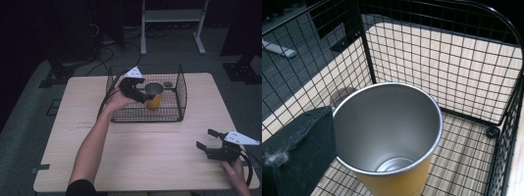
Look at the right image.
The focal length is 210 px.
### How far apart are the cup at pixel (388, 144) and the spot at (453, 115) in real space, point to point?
0.118 meters

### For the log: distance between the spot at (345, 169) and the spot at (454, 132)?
0.152 meters

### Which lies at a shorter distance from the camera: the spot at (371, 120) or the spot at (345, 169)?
the spot at (371, 120)

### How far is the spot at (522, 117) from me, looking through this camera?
0.292 meters

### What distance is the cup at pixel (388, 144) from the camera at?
0.243 meters

